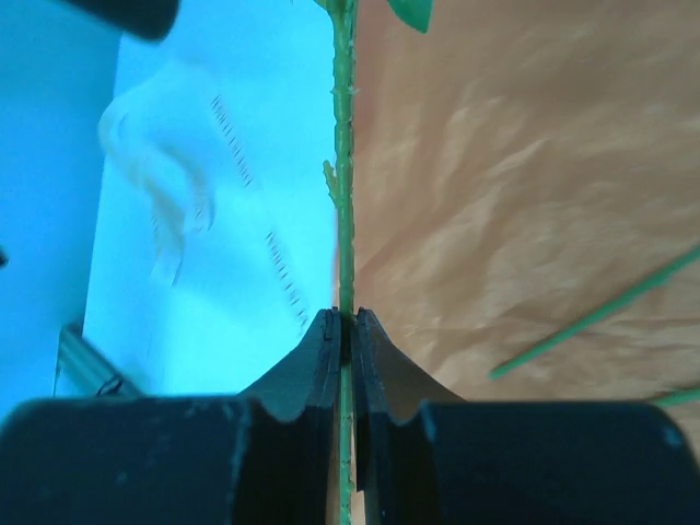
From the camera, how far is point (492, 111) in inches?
10.19

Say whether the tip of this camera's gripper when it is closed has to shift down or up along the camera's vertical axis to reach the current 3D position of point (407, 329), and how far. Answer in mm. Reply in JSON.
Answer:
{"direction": "down", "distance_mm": 26}

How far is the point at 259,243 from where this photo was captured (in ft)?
1.33

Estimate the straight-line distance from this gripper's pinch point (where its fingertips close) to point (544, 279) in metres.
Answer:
0.15

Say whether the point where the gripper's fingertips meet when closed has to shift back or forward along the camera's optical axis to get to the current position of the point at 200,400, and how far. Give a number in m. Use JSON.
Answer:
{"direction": "back", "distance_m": 0.115}

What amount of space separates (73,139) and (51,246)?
173 millimetres

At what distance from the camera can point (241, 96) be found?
42.8 cm

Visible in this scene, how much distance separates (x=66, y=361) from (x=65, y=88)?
0.43m

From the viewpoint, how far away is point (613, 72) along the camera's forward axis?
0.731ft

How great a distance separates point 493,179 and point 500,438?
0.25 meters

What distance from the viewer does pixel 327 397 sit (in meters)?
0.08

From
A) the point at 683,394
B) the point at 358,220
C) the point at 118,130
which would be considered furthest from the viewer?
the point at 118,130

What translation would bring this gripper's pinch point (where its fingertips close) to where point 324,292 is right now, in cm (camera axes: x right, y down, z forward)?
(-2.1, 0.3, 20.3)

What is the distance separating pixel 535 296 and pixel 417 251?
0.272ft

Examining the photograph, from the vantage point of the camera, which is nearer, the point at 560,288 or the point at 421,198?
the point at 560,288

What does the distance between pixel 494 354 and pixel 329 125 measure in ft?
0.72

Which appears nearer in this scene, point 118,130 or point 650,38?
point 650,38

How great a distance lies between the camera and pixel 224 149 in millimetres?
443

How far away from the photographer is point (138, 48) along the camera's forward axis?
57.0cm

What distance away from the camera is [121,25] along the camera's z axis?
0.50 metres

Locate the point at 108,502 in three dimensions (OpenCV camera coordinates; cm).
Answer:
(-1.7, 1.6, 2.9)

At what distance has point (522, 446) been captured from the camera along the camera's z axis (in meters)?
0.03

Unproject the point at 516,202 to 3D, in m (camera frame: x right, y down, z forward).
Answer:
(0.098, -0.038, 0.251)

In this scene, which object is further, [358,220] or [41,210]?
[41,210]

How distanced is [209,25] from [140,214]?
24.7cm

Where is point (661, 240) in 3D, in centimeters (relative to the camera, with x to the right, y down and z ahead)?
(15.3, -1.4, 20.8)

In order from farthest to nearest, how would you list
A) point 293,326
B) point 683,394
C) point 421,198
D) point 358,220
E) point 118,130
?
1. point 118,130
2. point 293,326
3. point 358,220
4. point 421,198
5. point 683,394
